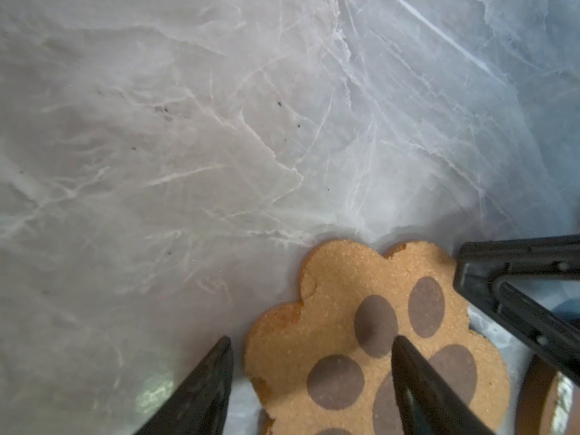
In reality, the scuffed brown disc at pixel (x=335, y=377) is 0.023 m wide.
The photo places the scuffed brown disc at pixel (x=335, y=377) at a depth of 0.101 m.
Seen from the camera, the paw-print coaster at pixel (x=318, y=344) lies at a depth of 0.101 m.
